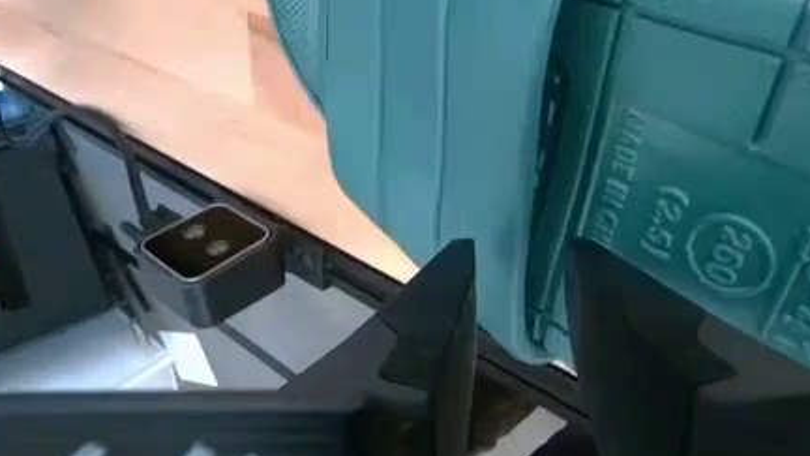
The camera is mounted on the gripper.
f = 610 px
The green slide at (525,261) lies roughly 11 mm from the fingertips.
